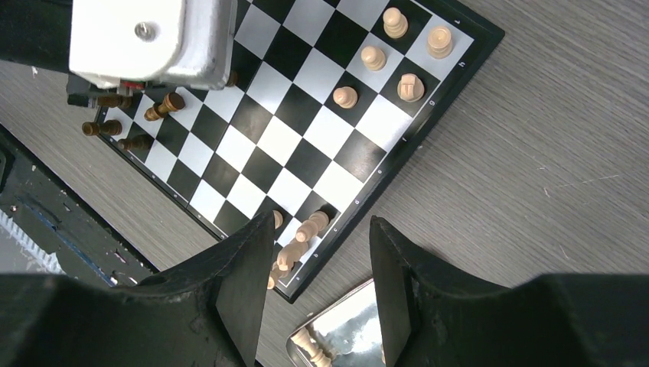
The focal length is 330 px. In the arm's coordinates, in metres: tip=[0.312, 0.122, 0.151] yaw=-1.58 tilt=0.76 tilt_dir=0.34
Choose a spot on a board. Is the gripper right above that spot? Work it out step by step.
Board: pixel (262, 148)
Where the gripper would land: (370, 180)
Gap right in the image ≈ -0.096 m
Gap up in the image ≈ 0.022 m
Image right, in the arm's axes = (cos(yaw), sin(yaw)) = (cos(-1.58), sin(-1.58)) = (-0.009, -1.000)
Image up, in the arm's axes = (-sin(yaw), cos(yaw)) = (1.000, -0.009)
Move = gap right · image right + gap up · image up = -0.096 · (-0.009, -1.000) + 0.022 · (1.000, -0.009) = (0.023, 0.096) m
New position = tip + move = (0.312, 0.122) + (0.023, 0.096) = (0.335, 0.218) m
Length of the move = √(0.023² + 0.096²) = 0.099 m
Lined up (within 0.02 m)? 0.099 ≥ 0.02, so no
